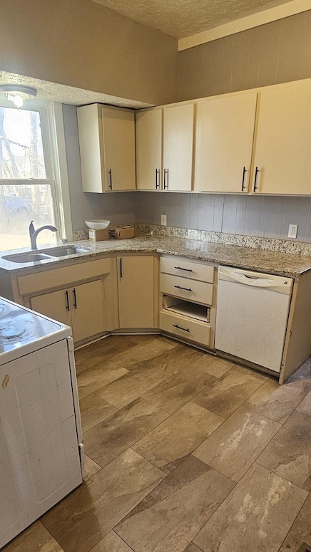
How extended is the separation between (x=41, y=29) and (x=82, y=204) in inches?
56.8

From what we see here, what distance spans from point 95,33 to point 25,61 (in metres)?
0.71

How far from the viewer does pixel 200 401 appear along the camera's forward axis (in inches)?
95.9

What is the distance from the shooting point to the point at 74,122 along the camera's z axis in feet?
11.2

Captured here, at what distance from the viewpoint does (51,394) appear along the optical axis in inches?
58.4

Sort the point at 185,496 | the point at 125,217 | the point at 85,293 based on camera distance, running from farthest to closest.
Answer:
the point at 125,217 → the point at 85,293 → the point at 185,496

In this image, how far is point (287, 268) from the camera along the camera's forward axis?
8.22 feet

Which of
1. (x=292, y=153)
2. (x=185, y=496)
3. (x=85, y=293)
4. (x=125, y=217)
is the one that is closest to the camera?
(x=185, y=496)

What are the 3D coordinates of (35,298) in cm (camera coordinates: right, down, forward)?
(-93, 18, 270)

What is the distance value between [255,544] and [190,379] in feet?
4.32

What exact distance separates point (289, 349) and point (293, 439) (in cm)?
72

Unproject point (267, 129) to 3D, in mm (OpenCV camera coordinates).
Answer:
(831, -1081, 2702)

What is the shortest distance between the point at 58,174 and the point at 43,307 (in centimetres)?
135

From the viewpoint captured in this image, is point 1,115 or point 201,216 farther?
point 201,216

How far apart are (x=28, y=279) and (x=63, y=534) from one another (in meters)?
1.69

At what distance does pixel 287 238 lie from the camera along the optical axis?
302cm

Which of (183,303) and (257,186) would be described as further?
(183,303)

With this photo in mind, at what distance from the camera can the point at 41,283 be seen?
2.70 metres

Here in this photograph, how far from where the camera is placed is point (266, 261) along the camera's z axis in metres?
2.75

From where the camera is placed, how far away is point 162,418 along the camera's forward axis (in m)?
2.25

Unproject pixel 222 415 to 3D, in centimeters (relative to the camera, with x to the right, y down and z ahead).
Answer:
(45, 95, 229)

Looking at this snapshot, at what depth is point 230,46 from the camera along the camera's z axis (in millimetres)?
3209

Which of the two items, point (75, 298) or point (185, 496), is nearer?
point (185, 496)
